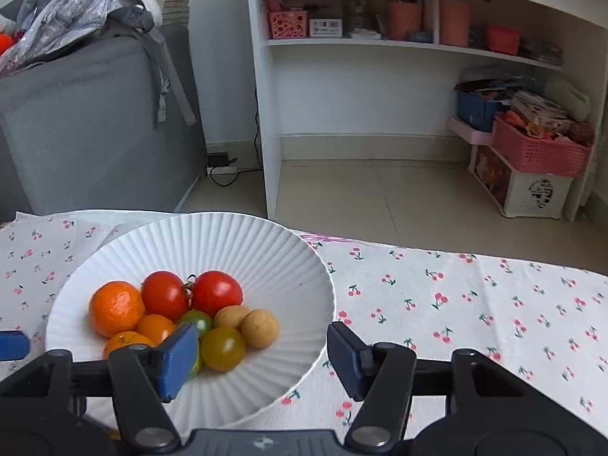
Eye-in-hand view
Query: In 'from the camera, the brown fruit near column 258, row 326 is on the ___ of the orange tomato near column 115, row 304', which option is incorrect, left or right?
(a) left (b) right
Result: a
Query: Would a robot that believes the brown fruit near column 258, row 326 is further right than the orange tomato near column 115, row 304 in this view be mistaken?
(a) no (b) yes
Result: a
